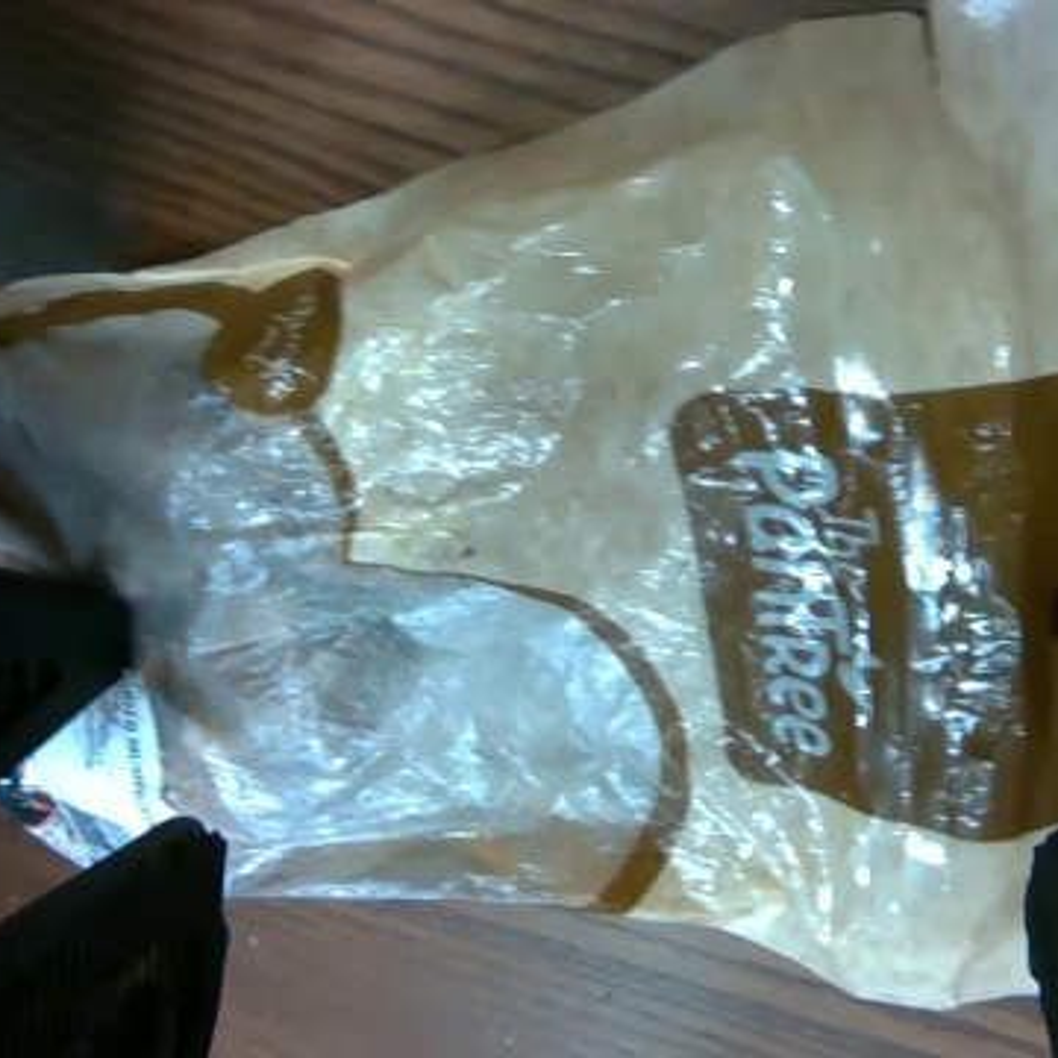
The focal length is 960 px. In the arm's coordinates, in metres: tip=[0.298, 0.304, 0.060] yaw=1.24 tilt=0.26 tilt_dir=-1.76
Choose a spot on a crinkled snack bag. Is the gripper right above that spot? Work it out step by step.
Crinkled snack bag: at (583, 474)
Going straight down, the gripper lands at: (743, 604)
Error right in the image ≈ -0.023 m
Error up in the image ≈ 0.018 m
Image right, in the arm's axes = (cos(yaw), sin(yaw)) = (cos(1.24), sin(1.24)) = (0.325, 0.946)
Image up, in the arm's axes = (-sin(yaw), cos(yaw)) = (-0.946, 0.325)
Move = error right × image right + error up × image up = -0.023 × (0.325, 0.946) + 0.018 × (-0.946, 0.325) = (-0.025, -0.016) m
Goal = tip + move = (0.298, 0.304) + (-0.025, -0.016) = (0.273, 0.288) m
Distance to move = √((-0.025)² + (-0.016)²) = 0.030 m
Lined up (within 0.02 m)? 0.030 ≥ 0.02, so no
